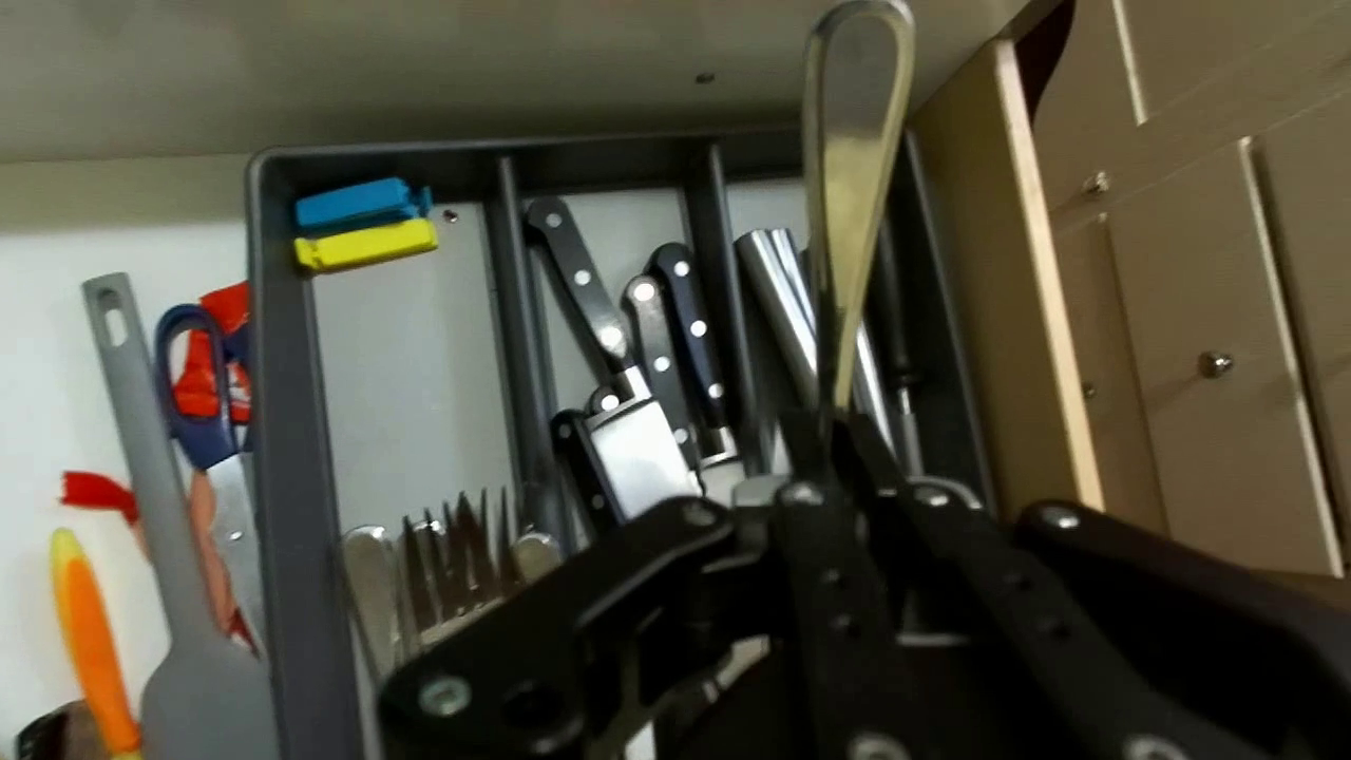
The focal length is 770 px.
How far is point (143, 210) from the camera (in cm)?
38.2
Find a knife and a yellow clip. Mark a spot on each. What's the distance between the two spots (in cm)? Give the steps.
Knife: pixel (645, 304), depth ~ 41.1 cm
Yellow clip: pixel (363, 246), depth ~ 38.1 cm
Offset in the image plane ~ 13.9 cm
Depth offset = 41.1 - 38.1 = 3.0 cm
Total distance = sqrt(offset in the image plane**2 + depth offset**2) = sqrt(13.9**2 + 3.0**2) = 14.2 cm
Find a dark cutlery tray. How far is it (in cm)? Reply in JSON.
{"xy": [494, 172], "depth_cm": 38.7}
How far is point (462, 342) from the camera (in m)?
0.397
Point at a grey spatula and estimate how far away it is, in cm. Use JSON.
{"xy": [208, 721], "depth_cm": 34.4}
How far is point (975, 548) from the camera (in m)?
0.106
